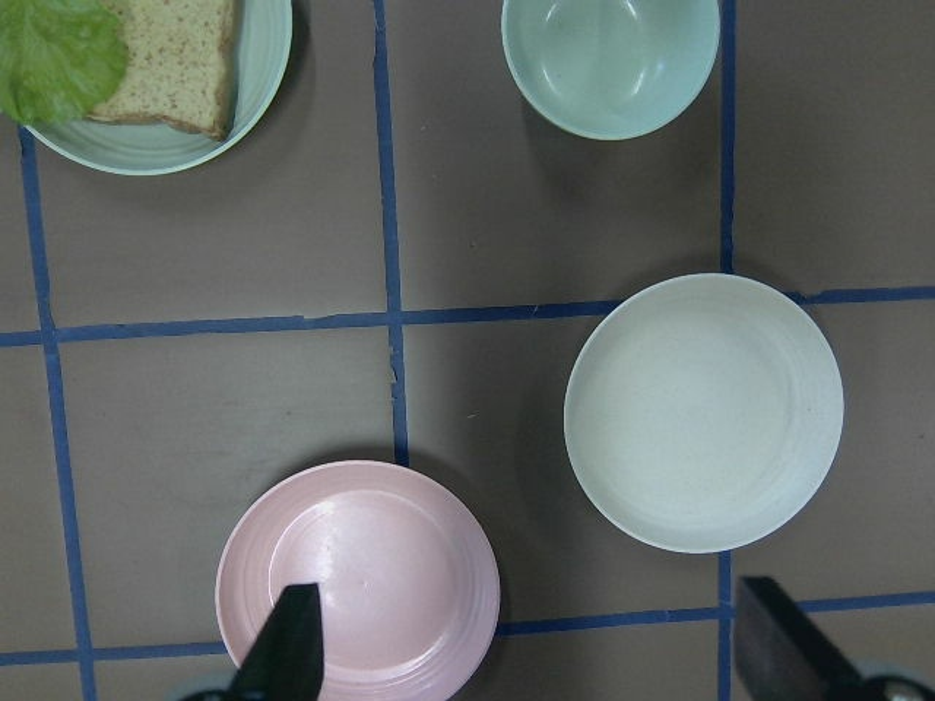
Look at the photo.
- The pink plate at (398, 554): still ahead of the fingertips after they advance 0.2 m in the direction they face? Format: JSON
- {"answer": true}
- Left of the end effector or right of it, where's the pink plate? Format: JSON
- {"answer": "left"}
